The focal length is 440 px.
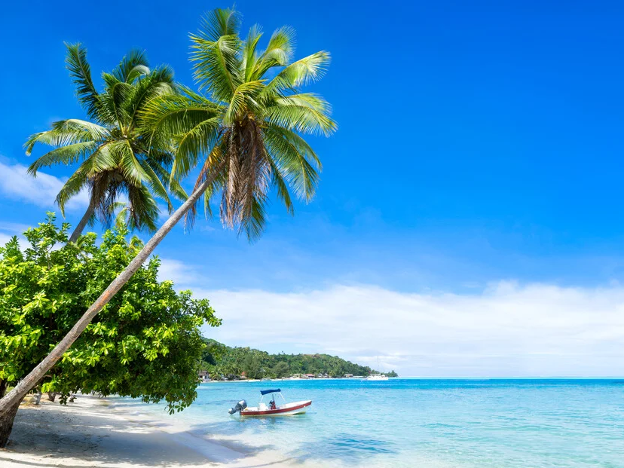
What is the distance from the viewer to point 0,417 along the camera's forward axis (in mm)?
9315

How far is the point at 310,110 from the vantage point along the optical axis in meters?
9.99

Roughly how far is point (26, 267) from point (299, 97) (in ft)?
23.3

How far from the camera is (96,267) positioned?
33.5 ft

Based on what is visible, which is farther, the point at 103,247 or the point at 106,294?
the point at 103,247

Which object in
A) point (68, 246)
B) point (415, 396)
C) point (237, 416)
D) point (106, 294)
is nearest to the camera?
point (106, 294)

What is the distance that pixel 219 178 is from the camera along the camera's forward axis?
37.5 feet

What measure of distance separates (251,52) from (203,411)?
29.8 m

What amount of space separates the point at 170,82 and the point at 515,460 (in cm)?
1654

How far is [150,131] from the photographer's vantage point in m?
12.5

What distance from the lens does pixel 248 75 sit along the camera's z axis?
1044cm

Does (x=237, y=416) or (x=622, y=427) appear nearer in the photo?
(x=622, y=427)

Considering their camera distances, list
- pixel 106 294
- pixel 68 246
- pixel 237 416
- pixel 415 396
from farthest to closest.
pixel 415 396
pixel 237 416
pixel 68 246
pixel 106 294

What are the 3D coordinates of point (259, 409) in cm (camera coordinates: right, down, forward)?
(-314, 1048, 2595)

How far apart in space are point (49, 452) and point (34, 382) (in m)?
3.12

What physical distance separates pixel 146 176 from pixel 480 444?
16.0m

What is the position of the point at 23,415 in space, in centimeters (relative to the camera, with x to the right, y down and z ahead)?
(-1224, 769, 1833)

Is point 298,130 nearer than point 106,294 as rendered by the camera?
No

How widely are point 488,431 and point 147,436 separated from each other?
51.4 ft

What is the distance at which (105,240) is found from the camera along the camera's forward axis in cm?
1092

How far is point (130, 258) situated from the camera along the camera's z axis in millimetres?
10555

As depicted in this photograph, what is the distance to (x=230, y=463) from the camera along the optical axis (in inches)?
476

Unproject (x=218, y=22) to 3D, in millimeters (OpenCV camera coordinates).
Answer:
(-2250, -5110, 10571)
